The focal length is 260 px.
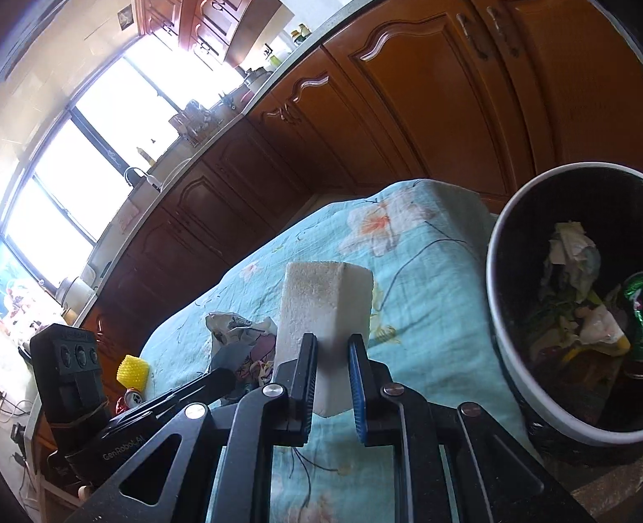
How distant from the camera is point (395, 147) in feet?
2.425

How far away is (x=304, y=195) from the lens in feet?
5.243

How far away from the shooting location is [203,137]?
4.782ft

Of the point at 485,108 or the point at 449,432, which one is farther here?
the point at 485,108

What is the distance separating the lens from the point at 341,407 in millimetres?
117

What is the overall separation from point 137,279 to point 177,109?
123.0 centimetres

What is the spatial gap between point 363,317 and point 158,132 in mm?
2067

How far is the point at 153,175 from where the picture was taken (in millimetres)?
1451

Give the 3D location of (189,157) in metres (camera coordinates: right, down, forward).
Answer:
(-0.910, -0.728, 1.504)

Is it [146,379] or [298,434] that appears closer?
[298,434]

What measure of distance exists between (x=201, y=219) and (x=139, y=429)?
1426 mm

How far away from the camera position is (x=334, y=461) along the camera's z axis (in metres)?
0.127

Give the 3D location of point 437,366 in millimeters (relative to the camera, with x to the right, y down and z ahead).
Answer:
(66, 59, 128)

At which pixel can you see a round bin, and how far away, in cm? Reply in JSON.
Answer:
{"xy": [497, 289], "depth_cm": 11.9}

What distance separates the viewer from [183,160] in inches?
58.83

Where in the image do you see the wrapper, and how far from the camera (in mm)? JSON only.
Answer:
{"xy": [233, 330], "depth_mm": 188}

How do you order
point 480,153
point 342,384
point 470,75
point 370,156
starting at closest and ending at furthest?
point 342,384 < point 470,75 < point 480,153 < point 370,156

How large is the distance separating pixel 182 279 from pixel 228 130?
91.3 cm

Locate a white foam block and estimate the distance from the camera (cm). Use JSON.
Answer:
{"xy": [324, 305], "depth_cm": 12.3}

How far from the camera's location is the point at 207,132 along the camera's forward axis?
4.772ft
